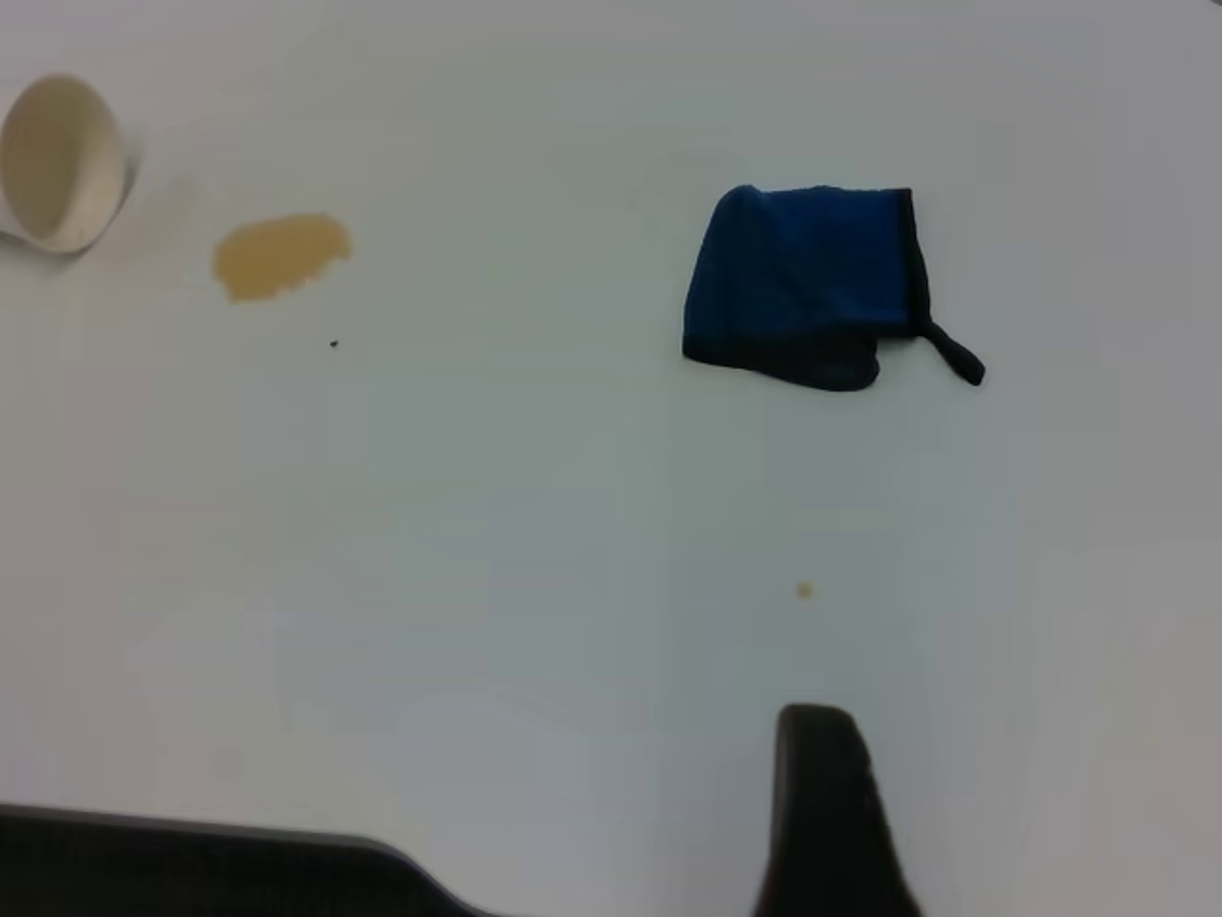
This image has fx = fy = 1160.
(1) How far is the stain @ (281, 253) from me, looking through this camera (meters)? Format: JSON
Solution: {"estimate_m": 0.625}
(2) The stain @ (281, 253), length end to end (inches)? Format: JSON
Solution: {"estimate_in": 2.9}
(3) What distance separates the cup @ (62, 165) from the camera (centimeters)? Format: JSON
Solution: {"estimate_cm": 63.5}
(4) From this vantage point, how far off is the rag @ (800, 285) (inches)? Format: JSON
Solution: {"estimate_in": 23.6}
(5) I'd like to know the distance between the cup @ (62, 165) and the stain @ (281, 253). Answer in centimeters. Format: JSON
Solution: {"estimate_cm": 13.1}
